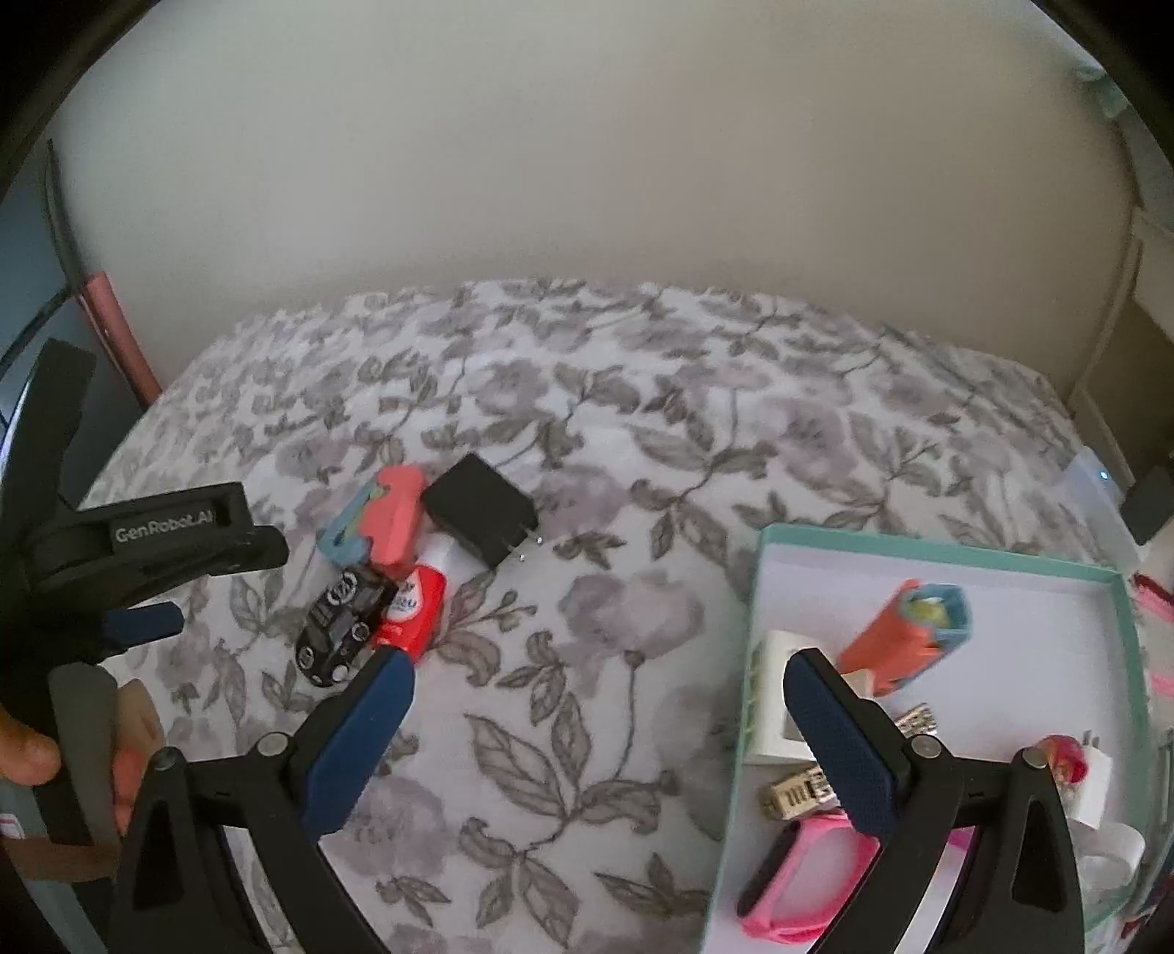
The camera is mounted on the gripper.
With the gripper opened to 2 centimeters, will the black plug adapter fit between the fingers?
no
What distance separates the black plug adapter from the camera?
22.0 centimeters
